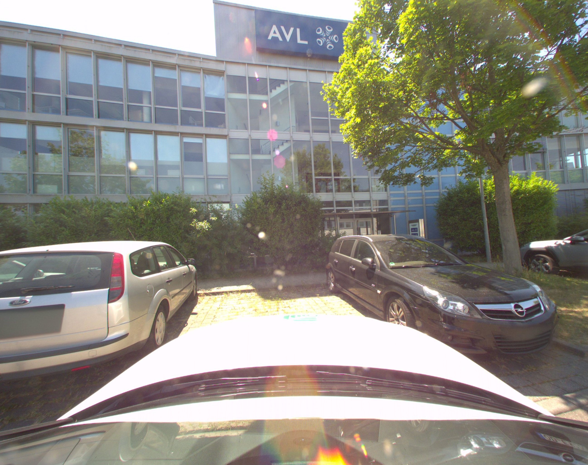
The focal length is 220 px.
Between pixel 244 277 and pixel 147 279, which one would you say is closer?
pixel 147 279

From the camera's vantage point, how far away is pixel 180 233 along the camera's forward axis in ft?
24.4

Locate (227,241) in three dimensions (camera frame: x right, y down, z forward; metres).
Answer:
(-2.50, 0.38, 7.84)

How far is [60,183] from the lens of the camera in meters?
9.98

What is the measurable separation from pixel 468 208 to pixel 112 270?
13.2 m

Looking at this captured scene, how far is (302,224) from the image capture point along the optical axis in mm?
8625

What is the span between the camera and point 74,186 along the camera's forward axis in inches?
403

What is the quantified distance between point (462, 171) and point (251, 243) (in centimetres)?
783

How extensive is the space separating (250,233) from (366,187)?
1132 centimetres

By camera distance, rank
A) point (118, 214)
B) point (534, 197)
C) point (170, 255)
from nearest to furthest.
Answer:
point (170, 255) → point (118, 214) → point (534, 197)

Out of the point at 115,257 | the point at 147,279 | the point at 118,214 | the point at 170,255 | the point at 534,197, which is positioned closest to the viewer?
the point at 115,257

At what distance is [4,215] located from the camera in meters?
7.15

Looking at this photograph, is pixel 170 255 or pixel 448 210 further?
pixel 448 210

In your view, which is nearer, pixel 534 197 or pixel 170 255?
pixel 170 255

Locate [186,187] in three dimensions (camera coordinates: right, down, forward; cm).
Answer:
(-589, -226, 1162)

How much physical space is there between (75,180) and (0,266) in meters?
11.3

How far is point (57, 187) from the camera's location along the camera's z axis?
33.2 feet

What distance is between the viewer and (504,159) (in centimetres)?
542

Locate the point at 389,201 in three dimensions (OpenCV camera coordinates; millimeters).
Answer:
(5714, -1805, 13800)

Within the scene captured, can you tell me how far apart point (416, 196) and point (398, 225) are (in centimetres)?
222

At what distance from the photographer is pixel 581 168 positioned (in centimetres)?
1454

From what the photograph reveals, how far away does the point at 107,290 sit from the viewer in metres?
2.21

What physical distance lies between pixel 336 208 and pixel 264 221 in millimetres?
6305
